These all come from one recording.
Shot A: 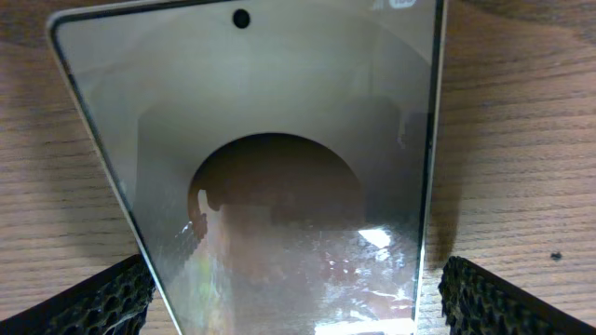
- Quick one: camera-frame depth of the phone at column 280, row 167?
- around 7.3 cm
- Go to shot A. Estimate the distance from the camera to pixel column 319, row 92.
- around 6.4 cm
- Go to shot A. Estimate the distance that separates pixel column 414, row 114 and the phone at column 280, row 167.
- around 3.4 cm
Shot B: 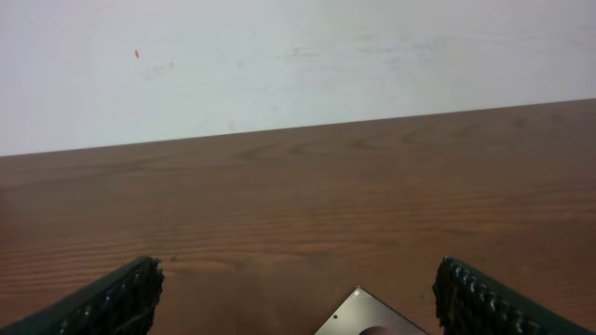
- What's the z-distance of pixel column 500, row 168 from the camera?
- around 45.3 cm
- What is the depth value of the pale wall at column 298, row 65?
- around 57.3 cm
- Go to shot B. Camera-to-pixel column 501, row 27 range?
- around 59.0 cm
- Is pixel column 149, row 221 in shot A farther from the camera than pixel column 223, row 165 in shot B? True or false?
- false
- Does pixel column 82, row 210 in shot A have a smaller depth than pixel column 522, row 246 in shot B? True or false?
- true
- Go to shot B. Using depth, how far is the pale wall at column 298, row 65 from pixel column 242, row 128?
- around 16.8 cm
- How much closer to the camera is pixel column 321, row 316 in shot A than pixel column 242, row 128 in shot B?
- 52.1 cm
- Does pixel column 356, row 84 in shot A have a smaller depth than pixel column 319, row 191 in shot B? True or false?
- true
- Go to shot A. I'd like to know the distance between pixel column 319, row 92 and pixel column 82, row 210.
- around 7.6 cm
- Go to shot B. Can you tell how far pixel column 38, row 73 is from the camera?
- around 51.9 cm
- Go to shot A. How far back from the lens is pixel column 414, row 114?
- around 6.9 cm
